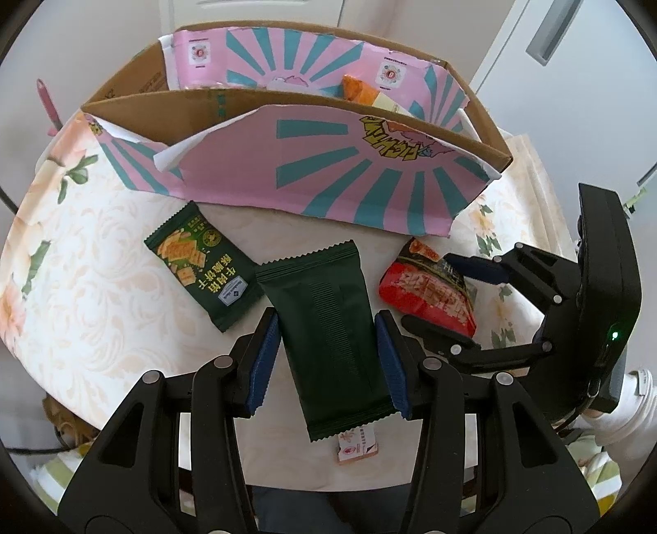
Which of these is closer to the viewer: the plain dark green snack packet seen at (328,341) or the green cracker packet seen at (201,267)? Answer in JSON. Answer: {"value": "plain dark green snack packet"}
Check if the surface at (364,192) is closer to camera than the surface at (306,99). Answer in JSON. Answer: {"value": false}
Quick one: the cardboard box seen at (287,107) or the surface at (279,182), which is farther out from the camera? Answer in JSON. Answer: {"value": "surface at (279,182)"}
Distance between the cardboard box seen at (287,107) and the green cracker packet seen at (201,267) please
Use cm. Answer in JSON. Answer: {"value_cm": 11.6}
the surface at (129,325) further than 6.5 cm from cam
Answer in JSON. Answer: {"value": true}
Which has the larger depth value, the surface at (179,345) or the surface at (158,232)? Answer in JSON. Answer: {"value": "surface at (158,232)"}
